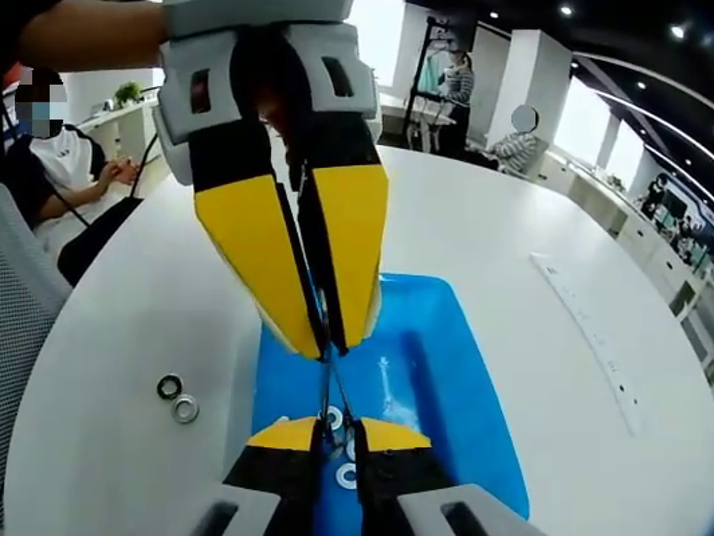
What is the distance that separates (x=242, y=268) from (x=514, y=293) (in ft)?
1.01

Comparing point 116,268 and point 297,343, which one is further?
point 116,268

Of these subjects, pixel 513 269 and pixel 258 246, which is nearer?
pixel 258 246

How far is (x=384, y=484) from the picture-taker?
60 mm

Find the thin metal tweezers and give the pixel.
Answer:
(326, 376)

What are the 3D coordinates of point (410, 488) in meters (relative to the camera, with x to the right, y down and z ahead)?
(0.015, 0.057, 0.057)

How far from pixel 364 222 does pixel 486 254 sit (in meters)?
0.32

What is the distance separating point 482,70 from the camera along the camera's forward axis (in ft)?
10.14

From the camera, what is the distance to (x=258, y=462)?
0.06m

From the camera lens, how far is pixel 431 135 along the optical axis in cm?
208.5

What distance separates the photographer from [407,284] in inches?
7.58

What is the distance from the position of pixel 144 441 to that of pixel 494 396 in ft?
0.67

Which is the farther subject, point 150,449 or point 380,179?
point 150,449

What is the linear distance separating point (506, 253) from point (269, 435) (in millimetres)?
376

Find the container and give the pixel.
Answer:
[447, 409]

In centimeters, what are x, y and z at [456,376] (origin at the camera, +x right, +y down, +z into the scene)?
(6.3, 6.6, 15.8)

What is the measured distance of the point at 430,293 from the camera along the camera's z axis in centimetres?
19.6

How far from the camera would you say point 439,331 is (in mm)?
188

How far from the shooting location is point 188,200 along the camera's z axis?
0.34m
